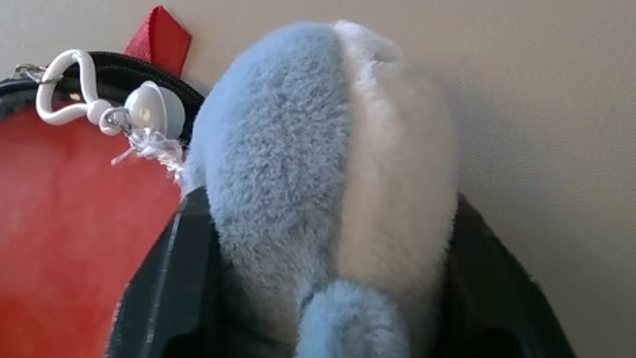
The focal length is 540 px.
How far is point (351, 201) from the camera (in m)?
0.088
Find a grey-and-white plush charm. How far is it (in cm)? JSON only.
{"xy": [319, 152], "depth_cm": 9.2}
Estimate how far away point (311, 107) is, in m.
0.096
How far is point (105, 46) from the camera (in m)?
0.227
